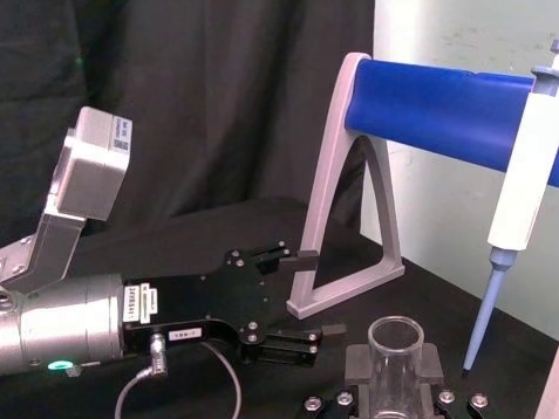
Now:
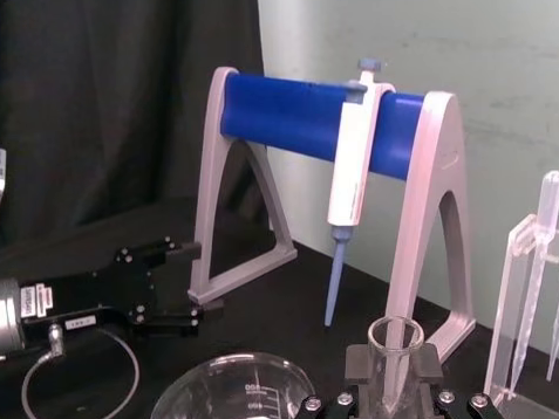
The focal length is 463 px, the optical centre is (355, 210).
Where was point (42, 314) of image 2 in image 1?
[146, 320]
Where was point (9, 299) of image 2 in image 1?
[113, 298]
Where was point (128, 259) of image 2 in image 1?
[239, 263]
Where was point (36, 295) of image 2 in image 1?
[141, 296]
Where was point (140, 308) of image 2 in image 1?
[252, 325]
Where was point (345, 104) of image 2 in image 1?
[531, 95]
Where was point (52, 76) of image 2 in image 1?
[165, 61]
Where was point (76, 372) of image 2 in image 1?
[167, 383]
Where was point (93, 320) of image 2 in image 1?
[198, 332]
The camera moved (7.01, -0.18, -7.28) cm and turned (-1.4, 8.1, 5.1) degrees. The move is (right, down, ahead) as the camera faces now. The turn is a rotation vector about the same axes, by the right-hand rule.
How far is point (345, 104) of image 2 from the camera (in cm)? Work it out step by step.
Match in image 1: (531, 95)
Lens distortion: small
With the camera's turn undone = (531, 95) rotated by (1.4, -8.1, -5.1) degrees = (450, 76)
Shift in x = 450 - 345 = 105 px
Pixels from centre = 450 - 355 = 95 px
Depth = (focal length * move right - pixels from centre * move ahead) / shift = (463 * 7.01 - 95 * (-7.28)) / 105 = (3245.63 - (-691.6)) / 105 = 3937.23 / 105 = 37.5 cm
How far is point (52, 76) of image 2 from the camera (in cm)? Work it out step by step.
Match in image 1: (165, 61)
Lens distortion: small
With the camera's turn undone = (165, 61) rotated by (1.4, -8.1, -5.1) degrees = (67, 59)
Shift in y = 59 - 76 = -17 px
Pixels from centre = 59 - 210 = -151 px
Depth = (focal length * move down - pixels from centre * move ahead) / shift = (463 * (-0.18) - (-151) * (-7.28)) / (-17) = (-83.34 - 1099.28) / (-17) = -1182.62 / (-17) = 69.6 cm
